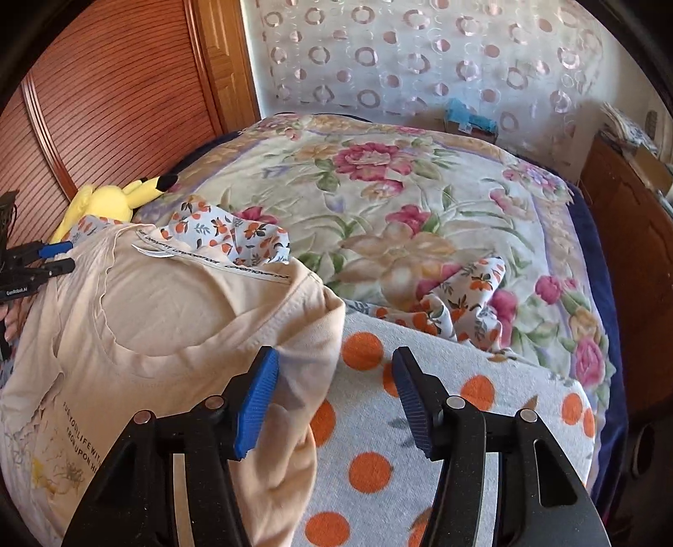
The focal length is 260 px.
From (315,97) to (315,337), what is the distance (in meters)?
1.934

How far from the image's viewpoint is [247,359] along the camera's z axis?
0.382ft

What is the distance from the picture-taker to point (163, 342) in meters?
0.133

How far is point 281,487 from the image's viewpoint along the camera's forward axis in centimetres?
8.5

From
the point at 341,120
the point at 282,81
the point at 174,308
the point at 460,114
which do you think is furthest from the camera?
the point at 282,81

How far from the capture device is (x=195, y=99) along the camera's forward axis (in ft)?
2.409

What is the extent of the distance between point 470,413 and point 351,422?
57 millimetres

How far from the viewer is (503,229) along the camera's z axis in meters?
0.524

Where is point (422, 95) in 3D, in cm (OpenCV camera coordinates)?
(54.4, -118.6, 121.1)

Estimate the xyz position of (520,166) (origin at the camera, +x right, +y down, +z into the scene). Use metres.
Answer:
(0.699, -0.456, 0.712)

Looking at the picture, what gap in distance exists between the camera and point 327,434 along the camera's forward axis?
104mm

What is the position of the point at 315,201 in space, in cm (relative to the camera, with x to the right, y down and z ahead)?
(-4.5, -21.2, 61.1)

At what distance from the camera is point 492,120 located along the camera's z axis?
1104 mm

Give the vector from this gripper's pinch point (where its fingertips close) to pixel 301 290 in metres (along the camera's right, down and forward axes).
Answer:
(-0.018, -0.035, 0.003)

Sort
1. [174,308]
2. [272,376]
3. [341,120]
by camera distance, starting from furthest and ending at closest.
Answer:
[341,120] → [174,308] → [272,376]

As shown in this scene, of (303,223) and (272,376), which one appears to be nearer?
(272,376)

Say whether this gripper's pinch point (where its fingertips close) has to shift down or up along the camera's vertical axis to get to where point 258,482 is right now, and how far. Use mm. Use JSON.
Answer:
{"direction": "down", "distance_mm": 45}

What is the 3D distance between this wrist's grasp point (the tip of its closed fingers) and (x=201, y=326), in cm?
8.1

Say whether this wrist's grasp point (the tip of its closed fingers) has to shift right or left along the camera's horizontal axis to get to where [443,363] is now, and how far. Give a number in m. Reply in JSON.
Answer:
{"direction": "right", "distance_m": 0.053}

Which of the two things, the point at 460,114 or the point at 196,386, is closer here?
the point at 196,386

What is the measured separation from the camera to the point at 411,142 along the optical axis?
2.584ft

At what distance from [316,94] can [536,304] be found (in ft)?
5.964

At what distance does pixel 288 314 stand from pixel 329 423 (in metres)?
0.056

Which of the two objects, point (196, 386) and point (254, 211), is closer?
point (196, 386)

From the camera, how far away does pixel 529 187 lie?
645 mm

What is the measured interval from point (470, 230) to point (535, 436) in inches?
22.11

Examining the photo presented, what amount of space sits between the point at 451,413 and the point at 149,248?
235mm
